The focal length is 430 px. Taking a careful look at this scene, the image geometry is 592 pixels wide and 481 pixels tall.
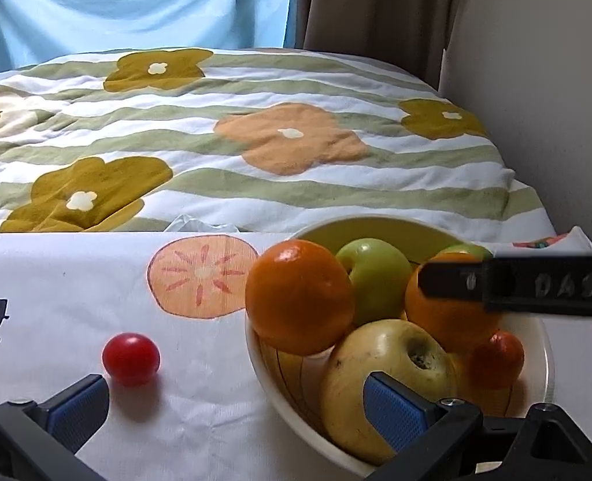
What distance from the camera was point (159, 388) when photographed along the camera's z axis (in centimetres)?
23.2

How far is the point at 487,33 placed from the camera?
3.566 ft

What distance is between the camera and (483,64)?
44.79 inches

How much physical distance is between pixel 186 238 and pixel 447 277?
0.22 meters

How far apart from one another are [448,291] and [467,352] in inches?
2.79

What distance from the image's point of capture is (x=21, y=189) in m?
0.66

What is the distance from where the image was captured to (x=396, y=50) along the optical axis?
1.38 m

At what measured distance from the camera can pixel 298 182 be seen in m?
0.73

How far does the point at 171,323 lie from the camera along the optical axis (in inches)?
10.57

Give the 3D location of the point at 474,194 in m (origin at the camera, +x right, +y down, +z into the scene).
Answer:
(0.329, -0.089, 0.743)

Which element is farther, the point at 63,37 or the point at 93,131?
the point at 63,37

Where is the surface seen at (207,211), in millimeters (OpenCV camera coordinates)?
(-131, -43, 630)

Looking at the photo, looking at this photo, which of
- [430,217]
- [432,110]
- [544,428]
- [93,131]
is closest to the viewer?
[544,428]

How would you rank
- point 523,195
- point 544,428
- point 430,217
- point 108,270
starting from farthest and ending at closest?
point 523,195, point 430,217, point 108,270, point 544,428

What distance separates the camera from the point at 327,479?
20.4 cm

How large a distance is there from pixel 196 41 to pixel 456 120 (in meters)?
0.96

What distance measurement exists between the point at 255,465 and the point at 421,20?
1.47 m

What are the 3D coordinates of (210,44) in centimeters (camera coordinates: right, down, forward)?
(-28.9, -72.1, 143.4)

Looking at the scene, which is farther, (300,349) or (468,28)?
(468,28)

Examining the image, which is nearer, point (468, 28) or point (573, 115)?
point (573, 115)

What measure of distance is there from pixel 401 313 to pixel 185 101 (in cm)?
81.7

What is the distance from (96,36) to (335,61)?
866mm

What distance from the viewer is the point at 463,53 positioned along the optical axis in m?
1.22
